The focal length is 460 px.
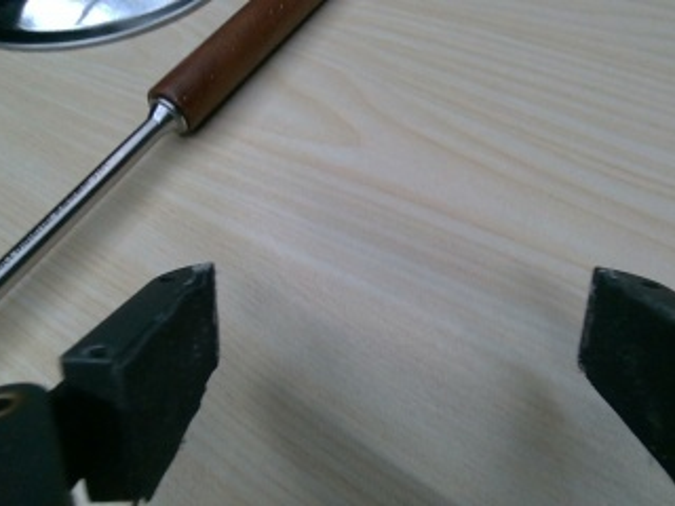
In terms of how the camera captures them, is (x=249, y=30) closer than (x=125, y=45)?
Yes

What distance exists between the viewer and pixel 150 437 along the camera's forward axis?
6.8 centimetres

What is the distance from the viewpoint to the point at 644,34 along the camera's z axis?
0.178 meters

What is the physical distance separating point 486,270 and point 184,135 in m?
0.108

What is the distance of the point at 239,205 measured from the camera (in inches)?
5.57

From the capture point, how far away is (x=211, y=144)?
15.6 centimetres

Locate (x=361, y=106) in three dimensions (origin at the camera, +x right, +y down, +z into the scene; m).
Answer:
(0.009, -0.052, 0.163)

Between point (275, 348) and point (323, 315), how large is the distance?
0.050 ft

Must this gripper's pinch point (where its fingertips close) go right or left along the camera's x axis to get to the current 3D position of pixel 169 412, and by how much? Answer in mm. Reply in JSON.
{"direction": "left", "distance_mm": 39}

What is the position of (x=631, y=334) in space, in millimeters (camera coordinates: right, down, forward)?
(50, 14, 76)

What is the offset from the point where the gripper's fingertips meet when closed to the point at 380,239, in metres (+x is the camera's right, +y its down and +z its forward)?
(0.000, -0.010, 0.021)

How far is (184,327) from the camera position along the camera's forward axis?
0.078 metres

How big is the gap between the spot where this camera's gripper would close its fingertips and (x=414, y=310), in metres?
0.014

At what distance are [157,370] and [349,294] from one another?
0.207 feet

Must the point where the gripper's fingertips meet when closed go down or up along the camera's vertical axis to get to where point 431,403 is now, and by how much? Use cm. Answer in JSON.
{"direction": "down", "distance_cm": 2.9}

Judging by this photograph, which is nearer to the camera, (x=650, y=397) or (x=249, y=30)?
(x=650, y=397)

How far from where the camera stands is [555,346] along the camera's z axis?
0.114 m

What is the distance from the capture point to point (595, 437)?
102 millimetres

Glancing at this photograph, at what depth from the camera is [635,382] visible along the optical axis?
0.075 meters

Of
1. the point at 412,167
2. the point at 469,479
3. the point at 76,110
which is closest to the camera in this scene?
the point at 469,479

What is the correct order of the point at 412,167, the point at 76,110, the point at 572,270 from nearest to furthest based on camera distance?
the point at 572,270 < the point at 412,167 < the point at 76,110

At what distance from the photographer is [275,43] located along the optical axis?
6.87 inches

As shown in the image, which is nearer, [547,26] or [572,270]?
[572,270]

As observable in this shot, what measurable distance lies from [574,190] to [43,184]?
0.168 meters

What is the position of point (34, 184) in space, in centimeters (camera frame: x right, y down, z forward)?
(-9.7, -2.2, 14.9)

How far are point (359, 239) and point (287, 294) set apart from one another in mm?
26

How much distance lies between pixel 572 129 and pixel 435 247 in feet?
0.227
